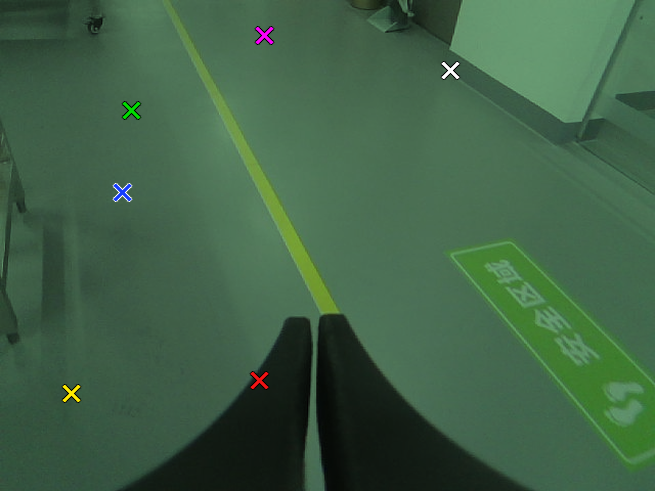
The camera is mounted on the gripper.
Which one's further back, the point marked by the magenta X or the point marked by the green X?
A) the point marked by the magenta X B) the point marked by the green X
A
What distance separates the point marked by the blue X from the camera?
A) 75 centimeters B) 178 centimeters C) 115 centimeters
B
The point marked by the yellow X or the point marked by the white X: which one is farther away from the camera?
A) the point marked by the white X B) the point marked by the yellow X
A
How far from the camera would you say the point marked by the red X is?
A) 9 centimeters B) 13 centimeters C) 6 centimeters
A
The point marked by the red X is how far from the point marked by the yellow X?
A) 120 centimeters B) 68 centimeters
A
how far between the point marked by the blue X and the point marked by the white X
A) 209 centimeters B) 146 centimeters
A
